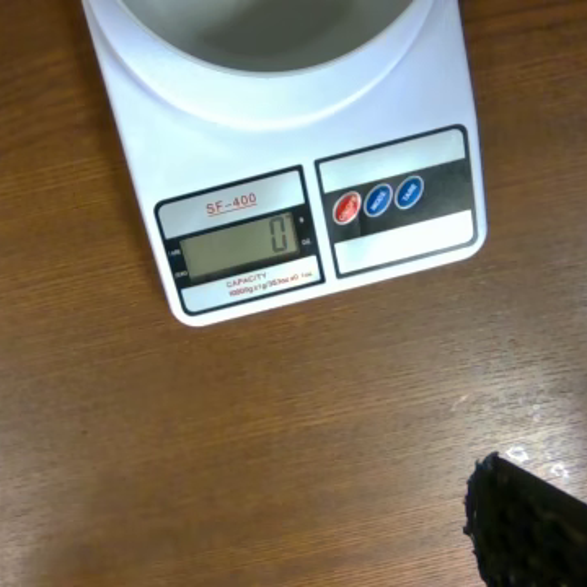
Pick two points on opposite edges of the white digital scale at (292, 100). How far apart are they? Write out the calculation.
True span ~ 15.2 cm
Edges: (129, 166), (470, 85)
Span in pixels = sqrt((470 - 129)**2 + (166 - 85)**2) = 350 px
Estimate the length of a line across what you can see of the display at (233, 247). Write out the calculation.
True span ~ 5.1 cm
Edges: (186, 259), (293, 232)
Span in pixels = sqrt((293 - 186)**2 + (259 - 232)**2) = 110 px
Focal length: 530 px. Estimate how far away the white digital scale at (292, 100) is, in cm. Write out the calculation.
Depth = focal length * true span / span in pixels = 530 * 15.2 / 350 = 23.0 cm
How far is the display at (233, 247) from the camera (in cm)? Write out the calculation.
Depth = focal length * true span / span in pixels = 530 * 5.1 / 110 = 24.6 cm
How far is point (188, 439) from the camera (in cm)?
28.0
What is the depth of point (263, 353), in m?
0.272
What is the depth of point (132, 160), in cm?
23.1
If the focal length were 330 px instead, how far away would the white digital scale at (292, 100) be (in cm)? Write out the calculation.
Depth = focal length * true span / span in pixels = 330 * 15.2 / 350 = 14.3 cm
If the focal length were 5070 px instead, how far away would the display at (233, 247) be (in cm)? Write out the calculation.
Depth = focal length * true span / span in pixels = 5070 * 5.1 / 110 = 235.1 cm
